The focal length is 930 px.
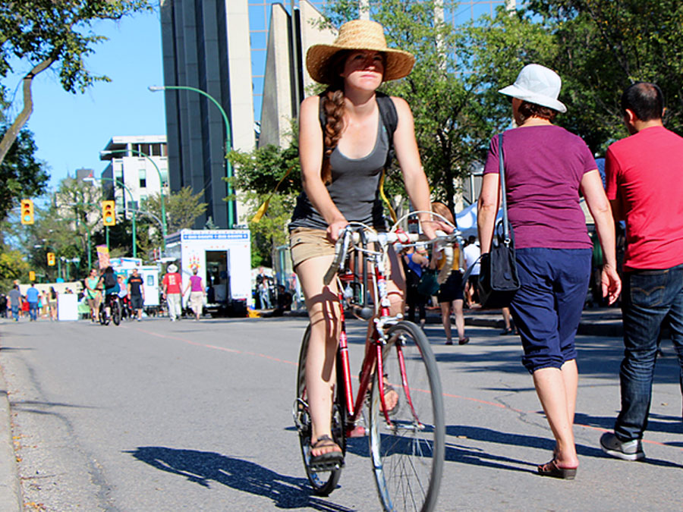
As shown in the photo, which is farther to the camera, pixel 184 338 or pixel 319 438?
pixel 184 338

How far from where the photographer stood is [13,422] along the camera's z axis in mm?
7152

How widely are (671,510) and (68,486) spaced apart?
2.98m

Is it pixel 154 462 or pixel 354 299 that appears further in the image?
pixel 154 462

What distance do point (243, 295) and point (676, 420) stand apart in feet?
96.1

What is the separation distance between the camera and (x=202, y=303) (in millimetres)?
32781

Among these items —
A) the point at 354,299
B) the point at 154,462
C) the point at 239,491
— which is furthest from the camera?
the point at 154,462

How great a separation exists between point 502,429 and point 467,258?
9.00 metres

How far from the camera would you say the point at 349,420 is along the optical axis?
3920mm

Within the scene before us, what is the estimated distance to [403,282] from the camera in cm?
378

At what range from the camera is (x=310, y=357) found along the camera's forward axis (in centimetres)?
399

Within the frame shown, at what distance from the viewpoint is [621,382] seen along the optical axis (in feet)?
16.3

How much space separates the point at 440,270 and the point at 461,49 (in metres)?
28.6

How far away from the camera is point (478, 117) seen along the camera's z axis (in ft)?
99.1

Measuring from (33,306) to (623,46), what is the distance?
35.9 m

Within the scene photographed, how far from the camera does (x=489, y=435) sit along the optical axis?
19.1ft

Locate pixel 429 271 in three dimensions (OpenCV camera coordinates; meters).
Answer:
(0.35, 0.06, 3.75)

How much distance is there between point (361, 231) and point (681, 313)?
2.08 metres

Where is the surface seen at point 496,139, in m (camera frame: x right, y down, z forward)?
(0.76, -0.57, 4.53)

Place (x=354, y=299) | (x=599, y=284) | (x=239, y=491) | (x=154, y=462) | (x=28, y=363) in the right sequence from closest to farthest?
1. (x=354, y=299)
2. (x=239, y=491)
3. (x=154, y=462)
4. (x=28, y=363)
5. (x=599, y=284)

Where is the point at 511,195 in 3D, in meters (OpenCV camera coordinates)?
(0.83, -0.30, 4.52)

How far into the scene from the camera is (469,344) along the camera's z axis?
44.1 ft
